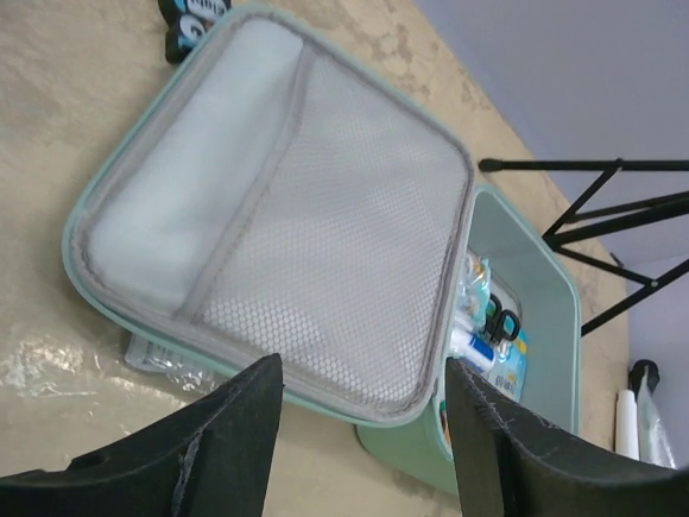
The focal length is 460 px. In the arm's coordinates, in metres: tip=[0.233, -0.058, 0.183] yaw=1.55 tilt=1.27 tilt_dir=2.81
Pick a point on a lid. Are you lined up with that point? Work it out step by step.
Lid: pixel (280, 208)
Spot straight below the gripper: (155, 394)
Gap right in the picture ≈ 0.040 m
Gap up in the picture ≈ 0.111 m
Picture right, in the arm's axes = (cos(yaw), sin(yaw)) = (cos(1.55), sin(1.55)) = (0.021, 1.000)
Picture up, in the arm's axes = (-sin(yaw), cos(yaw)) = (-1.000, 0.021)
Move = gap right × picture right + gap up × picture up = 0.040 × (0.021, 1.000) + 0.111 × (-1.000, 0.021) = (-0.110, 0.042) m
Goal = tip + move = (0.233, -0.058) + (-0.110, 0.042) = (0.123, -0.016) m
Distance to move = √((-0.110)² + 0.042²) = 0.118 m
Lined up (within 0.02 m)? 0.118 ≥ 0.02, so no
